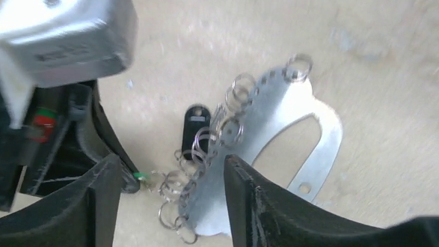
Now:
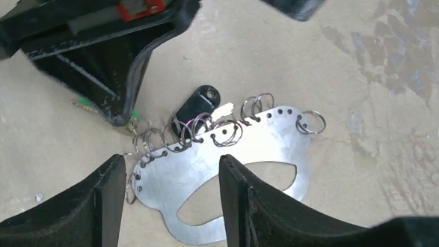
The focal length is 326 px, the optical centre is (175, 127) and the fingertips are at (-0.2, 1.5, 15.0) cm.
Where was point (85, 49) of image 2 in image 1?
[58, 164]
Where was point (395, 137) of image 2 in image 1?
[396, 21]
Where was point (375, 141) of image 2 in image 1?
[377, 39]
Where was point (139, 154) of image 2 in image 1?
[172, 200]
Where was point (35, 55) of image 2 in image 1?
[32, 191]
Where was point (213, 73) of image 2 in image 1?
[190, 93]
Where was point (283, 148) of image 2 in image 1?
[289, 109]
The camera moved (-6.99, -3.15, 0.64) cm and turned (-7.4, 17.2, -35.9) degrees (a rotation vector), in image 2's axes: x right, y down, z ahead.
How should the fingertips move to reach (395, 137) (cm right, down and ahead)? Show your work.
Same point in image 1: (396, 21)
Lens distortion: small
With the camera's turn undone = (396, 21) rotated by (7.4, -17.2, 35.9) degrees = (310, 101)
Disparity in x = 310 − 395 = -85 px
Pixels from centre = 310 − 175 = 135 px
Depth = (focal length × move right − pixels from centre × move ahead) ÷ disparity = (326 × (-6.99) − 135 × 0.64) ÷ (-85) = (-2278.74 − 86.4) ÷ (-85) = -2365.14 ÷ (-85) = 27.8 cm
Right of the camera ≈ 18.9 cm
Down from the camera ≈ 0.8 cm
Offset = (right, down, depth) − fingertips = (18.9, 0.8, 27.8) − (-0.2, 1.5, 15.0) = (19.1, -0.7, 12.8) cm
Between the fingers? no
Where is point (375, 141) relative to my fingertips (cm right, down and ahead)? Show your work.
Same point in image 1: (377, 39)
Lens distortion: small
With the camera's turn undone = (377, 39) rotated by (7.4, -17.2, 35.9) degrees = (290, 104)
Disparity in x = 290 − 375 = -85 px
Pixels from centre = 290 − 175 = 115 px
Depth = (focal length × move right − pixels from centre × move ahead) ÷ disparity = (326 × (-6.99) − 115 × 0.64) ÷ (-85) = (-2278.74 − 73.6) ÷ (-85) = -2352.34 ÷ (-85) = 27.7 cm
Right of the camera ≈ 17.2 cm
Down from the camera ≈ 1.2 cm
Offset = (right, down, depth) − fingertips = (17.2, 1.2, 27.7) − (-0.2, 1.5, 15.0) = (17.4, -0.3, 12.7) cm
Between the fingers? no
